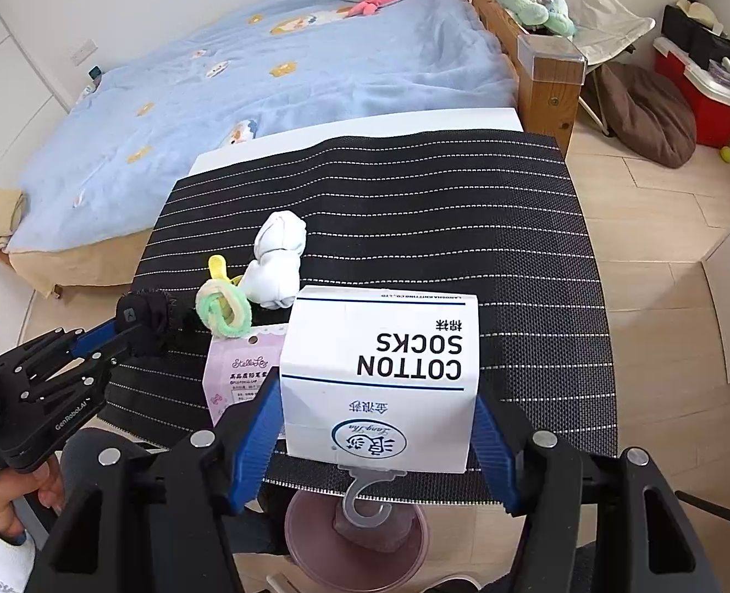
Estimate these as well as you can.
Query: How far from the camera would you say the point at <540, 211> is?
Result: I'd say 9.0 in.
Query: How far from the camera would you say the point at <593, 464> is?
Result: I'd say 2.6 in.
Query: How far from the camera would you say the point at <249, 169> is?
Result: I'd say 13.2 in.
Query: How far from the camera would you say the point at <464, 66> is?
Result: I'd say 14.5 in.
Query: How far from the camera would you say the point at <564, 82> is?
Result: I'd say 9.9 in.
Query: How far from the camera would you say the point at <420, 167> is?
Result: I'd say 10.7 in.
